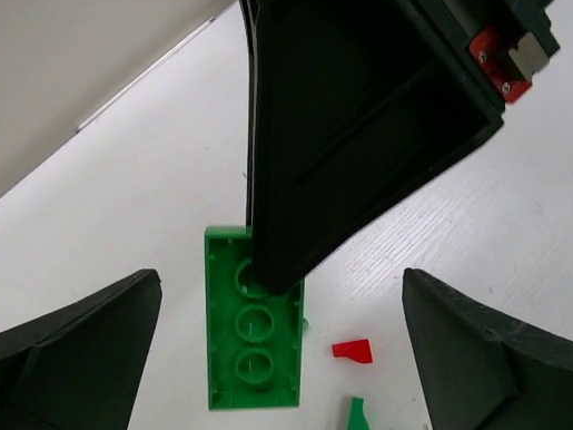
Which would the camera see as farther away: the point at x=264, y=59 or the point at x=131, y=224?
The point at x=131, y=224.

Which would the camera see as farther away: the point at x=303, y=65 or the point at x=247, y=80?
The point at x=247, y=80.

Which would the camera see as farther away: the point at x=169, y=164 or the point at x=151, y=369?
The point at x=169, y=164.

What's the distance between the point at x=131, y=224 and the point at x=247, y=80?
Approx. 21.3 centimetres.

How much distance lies between the point at x=264, y=59 and the point at x=303, y=65, point to point?
Approx. 1.1 centimetres.

What's the z-distance of the point at x=2, y=340 from the camera?
Approx. 8.8 centimetres.

